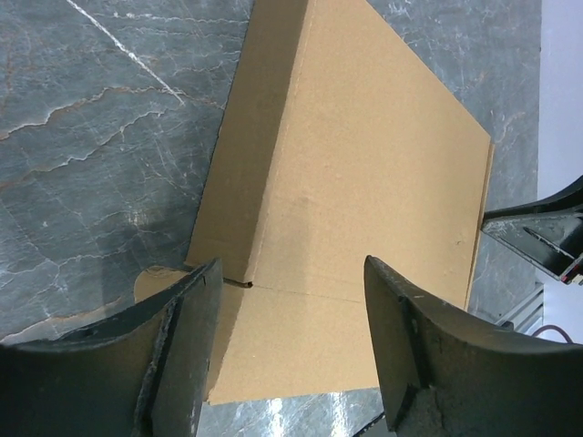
Which object has the greater depth, the spot at 437,264 or the spot at 218,31? The more distant is the spot at 437,264.
Please compute the straight-line distance between the spot at 514,260 and the spot at 218,31. roughly 23.9 inches
How far is the spot at 567,158 from me, looking through this camera? 26.0 inches.
In three-dimensional space, how far apart are the spot at 379,320 and the spot at 232,404? About 6.5 inches apart.
What's the camera depth reading for the spot at 221,396? 6.6 inches or so.
camera to the spot at 514,260 distance pls Roughly 24.0 inches.
The spot at 232,404 — depth? Close to 9.5 inches.
